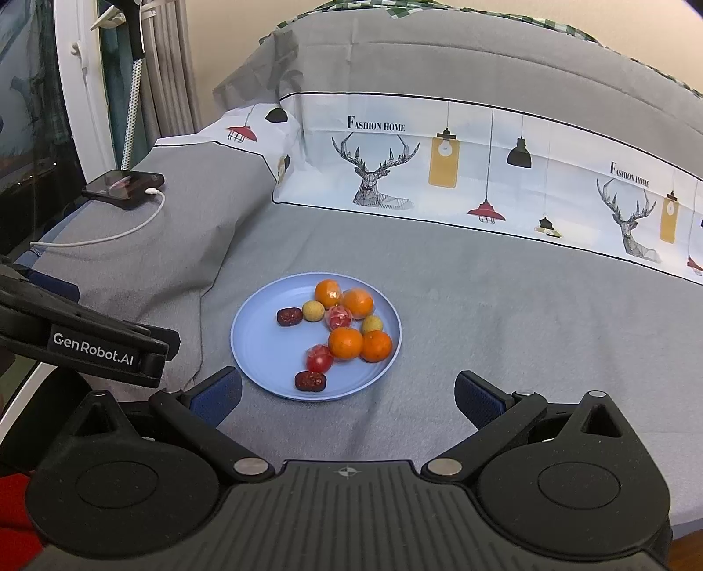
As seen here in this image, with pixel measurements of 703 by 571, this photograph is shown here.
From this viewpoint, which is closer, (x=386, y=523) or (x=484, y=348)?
(x=386, y=523)

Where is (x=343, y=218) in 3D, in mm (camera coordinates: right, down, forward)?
(-14, -144, 614)

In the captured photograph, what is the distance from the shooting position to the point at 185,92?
85.6 cm

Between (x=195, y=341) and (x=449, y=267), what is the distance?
38.6 cm

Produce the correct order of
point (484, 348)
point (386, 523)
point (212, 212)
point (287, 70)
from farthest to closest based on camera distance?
point (287, 70) → point (212, 212) → point (484, 348) → point (386, 523)

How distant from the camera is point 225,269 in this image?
50.2 centimetres

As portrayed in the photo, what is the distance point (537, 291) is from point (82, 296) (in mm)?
605

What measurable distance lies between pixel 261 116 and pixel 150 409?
0.736 m

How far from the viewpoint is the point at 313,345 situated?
386 mm

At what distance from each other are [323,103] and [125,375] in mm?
710

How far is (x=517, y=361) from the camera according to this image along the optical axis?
14.17 inches

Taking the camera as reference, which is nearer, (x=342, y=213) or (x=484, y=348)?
(x=484, y=348)

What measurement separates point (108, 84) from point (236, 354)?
1000 millimetres

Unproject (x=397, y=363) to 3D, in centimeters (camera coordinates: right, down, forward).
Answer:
(5.4, 7.8, 36.9)

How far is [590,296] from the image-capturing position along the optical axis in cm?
43.8

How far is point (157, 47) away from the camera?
65.4cm

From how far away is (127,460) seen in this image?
0.050 m

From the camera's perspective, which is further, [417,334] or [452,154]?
[452,154]

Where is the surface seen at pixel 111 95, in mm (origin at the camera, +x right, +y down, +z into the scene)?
(-741, -616, 672)

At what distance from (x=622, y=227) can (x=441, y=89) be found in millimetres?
521

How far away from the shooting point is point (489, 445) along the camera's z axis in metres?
0.064

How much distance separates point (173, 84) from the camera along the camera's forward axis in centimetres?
78.8

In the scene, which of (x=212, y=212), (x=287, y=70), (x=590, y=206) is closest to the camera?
(x=212, y=212)
